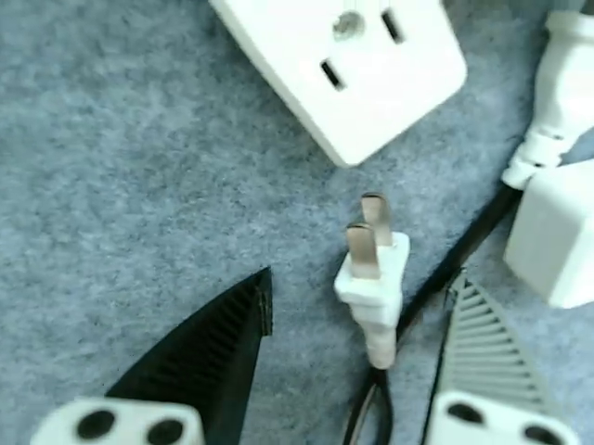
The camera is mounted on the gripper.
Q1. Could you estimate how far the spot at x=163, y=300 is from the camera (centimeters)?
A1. Around 13.9 cm.

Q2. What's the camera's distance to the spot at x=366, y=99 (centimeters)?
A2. Roughly 9.4 cm from the viewpoint.

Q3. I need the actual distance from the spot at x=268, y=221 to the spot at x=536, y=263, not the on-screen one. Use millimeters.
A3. Somewhere around 82 mm.

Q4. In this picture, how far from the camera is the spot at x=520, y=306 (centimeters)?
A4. Around 15.4 cm.

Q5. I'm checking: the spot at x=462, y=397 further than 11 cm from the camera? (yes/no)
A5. no

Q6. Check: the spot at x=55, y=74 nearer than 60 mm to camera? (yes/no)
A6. no

